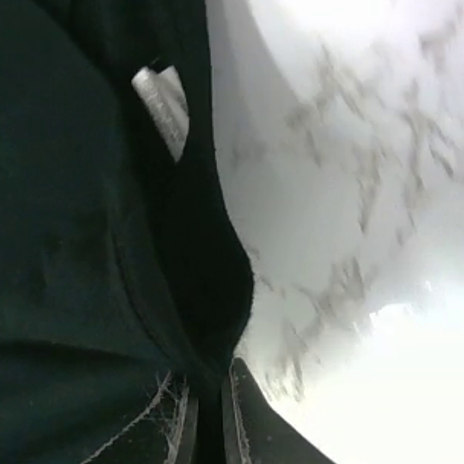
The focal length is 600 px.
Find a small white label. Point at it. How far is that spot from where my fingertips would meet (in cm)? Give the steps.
Where the fingertips would meet: at (212, 370), depth ≈ 14.9 cm
Small white label: at (167, 106), depth ≈ 19.2 cm
Ahead = object depth - fingertip depth = 19.2 - 14.9 = 4.3 cm
Right of the fingertips ≈ -1.5 cm
Down from the fingertips ≈ -7.9 cm
Distance = sqrt(ahead^2 + right^2 + down^2) = sqrt(4.3^2 + (-1.5)^2 + (-7.9)^2) = 9.1 cm
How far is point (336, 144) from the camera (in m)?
0.176
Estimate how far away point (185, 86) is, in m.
0.189
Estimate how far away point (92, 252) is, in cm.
21.6
